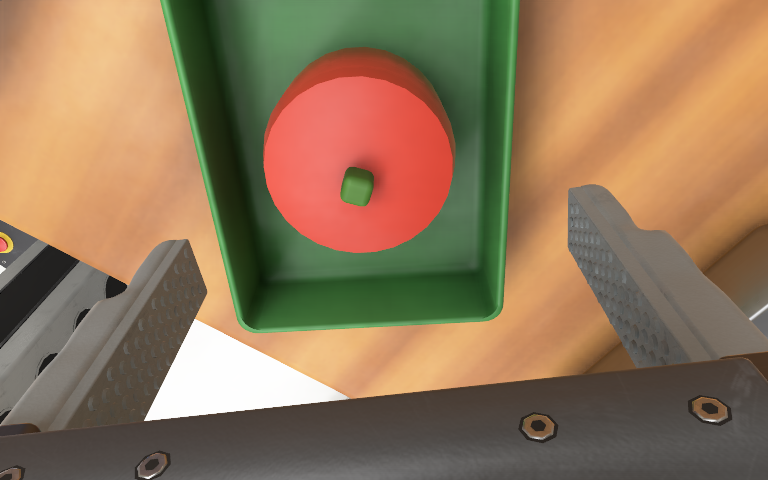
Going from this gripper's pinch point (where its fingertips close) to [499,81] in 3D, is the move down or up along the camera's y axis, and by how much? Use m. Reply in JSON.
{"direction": "up", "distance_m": 0.071}

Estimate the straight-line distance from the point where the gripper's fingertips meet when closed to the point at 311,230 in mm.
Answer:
86

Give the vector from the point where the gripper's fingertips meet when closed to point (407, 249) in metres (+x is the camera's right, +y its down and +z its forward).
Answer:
(0.015, 0.005, 0.158)

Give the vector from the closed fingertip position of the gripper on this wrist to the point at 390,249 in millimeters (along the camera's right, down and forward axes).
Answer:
(5, 5, 158)

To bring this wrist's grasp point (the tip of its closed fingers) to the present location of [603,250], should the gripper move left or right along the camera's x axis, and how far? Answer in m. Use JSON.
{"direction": "right", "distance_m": 0.054}

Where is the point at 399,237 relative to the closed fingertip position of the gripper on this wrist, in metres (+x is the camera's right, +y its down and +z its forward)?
(0.009, -0.002, 0.083)

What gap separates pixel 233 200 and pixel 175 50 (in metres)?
0.083

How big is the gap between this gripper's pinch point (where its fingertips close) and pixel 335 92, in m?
0.079

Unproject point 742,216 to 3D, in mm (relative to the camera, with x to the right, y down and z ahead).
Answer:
(206, -14, 318)

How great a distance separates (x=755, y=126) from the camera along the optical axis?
292 millimetres

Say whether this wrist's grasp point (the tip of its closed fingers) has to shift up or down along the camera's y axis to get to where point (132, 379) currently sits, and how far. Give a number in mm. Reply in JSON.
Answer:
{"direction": "down", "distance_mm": 31}

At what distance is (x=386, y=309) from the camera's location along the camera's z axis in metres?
0.301

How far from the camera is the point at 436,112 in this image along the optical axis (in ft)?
0.739

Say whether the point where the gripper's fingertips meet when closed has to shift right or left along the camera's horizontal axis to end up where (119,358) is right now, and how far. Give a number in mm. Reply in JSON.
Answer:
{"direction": "left", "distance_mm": 56}

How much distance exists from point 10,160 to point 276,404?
1.438 metres

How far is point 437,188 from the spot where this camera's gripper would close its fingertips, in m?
0.078

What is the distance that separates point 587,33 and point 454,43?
2.56 inches

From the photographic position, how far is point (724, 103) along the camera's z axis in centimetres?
28.5

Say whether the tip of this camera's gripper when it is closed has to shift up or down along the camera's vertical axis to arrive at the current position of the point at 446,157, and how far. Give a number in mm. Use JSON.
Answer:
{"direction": "up", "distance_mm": 35}

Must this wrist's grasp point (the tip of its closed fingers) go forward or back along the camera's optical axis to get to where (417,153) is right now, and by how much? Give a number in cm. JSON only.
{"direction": "forward", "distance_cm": 5.9}
